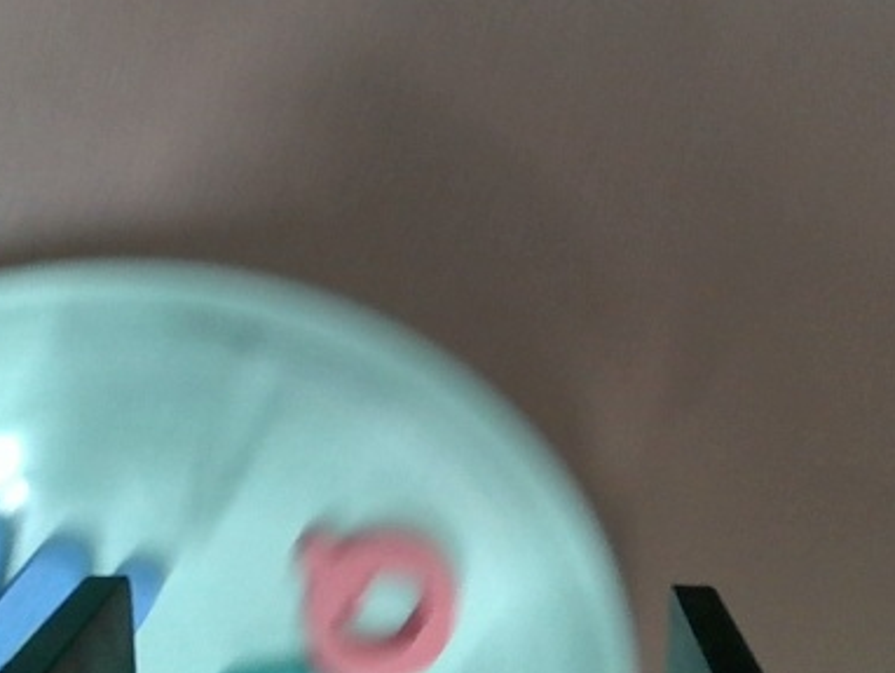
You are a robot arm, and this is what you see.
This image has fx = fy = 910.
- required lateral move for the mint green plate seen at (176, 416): left
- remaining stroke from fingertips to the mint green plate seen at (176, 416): 12 mm
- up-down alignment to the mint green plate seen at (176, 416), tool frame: up: 37 mm
